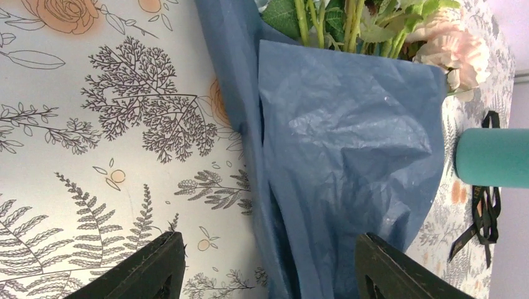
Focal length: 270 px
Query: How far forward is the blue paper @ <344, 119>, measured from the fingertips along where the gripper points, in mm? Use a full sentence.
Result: The blue paper @ <344, 119> lies ahead of the gripper tips, along the gripper axis, by 106mm.
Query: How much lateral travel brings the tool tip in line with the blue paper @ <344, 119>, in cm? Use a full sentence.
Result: Measured left/right from the fingertips, the blue paper @ <344, 119> sits 5.1cm to the right.
